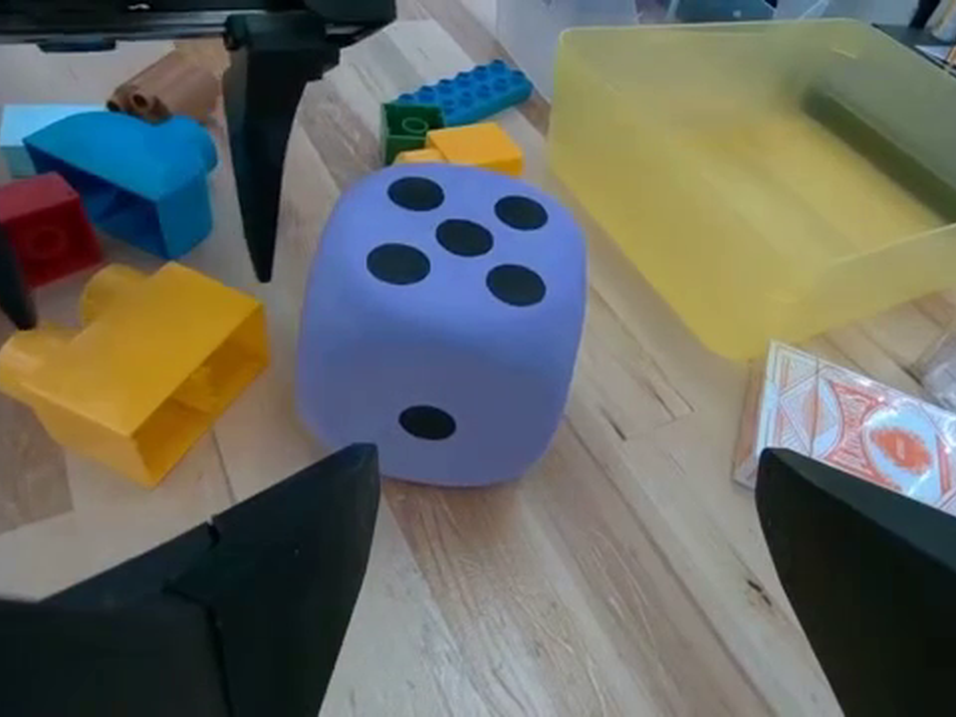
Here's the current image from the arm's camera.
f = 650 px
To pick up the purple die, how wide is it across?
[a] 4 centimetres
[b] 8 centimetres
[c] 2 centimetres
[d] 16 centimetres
b
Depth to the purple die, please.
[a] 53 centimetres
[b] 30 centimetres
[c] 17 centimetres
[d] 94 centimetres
c
